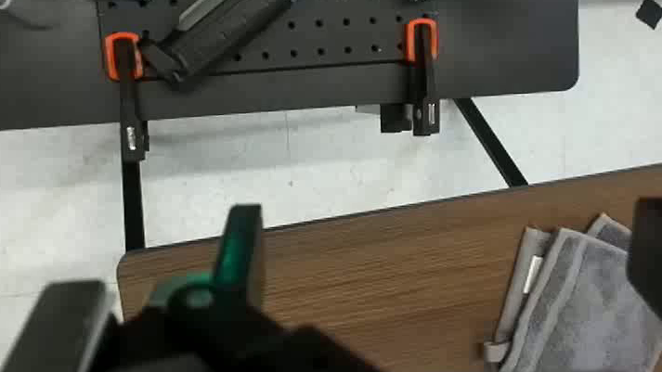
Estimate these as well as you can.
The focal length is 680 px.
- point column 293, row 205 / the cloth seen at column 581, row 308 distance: 26.4 in
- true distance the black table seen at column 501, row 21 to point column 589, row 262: 11.3 in
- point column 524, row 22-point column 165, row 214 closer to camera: point column 524, row 22
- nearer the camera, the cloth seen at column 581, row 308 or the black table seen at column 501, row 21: the black table
